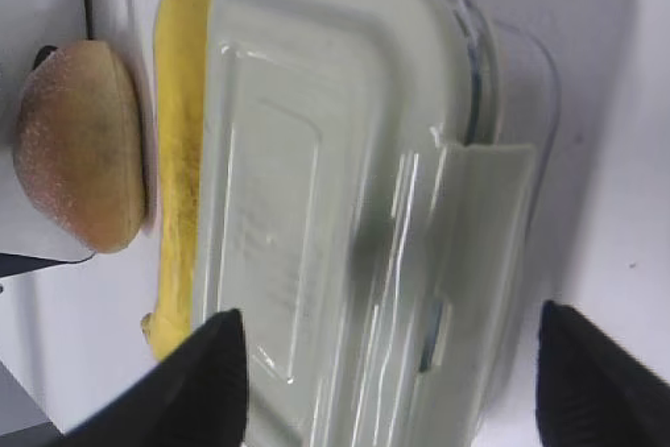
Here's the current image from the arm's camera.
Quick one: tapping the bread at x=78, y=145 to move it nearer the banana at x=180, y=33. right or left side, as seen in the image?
left
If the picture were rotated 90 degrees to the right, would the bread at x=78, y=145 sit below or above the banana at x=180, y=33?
above
